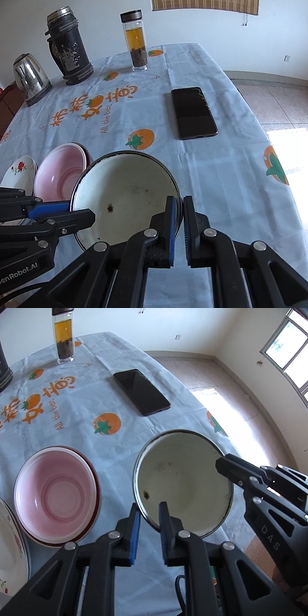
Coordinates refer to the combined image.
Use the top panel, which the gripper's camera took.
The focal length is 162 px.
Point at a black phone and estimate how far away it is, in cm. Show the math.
Location: (192, 113)
Edges: (175, 116), (210, 109)
Span in the image = sqrt((210 - 175)^2 + (116 - 109)^2) = 36 px
Real span ≈ 7.6 cm
Depth = focal length * real span / span in the image = 162 * 7.6 / 36 = 34.2 cm
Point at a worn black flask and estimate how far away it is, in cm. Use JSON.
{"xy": [69, 45], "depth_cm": 37.1}
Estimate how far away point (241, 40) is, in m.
1.429
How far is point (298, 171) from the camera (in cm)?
112.0
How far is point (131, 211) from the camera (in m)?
0.165
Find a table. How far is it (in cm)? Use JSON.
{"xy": [227, 183], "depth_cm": 24.9}
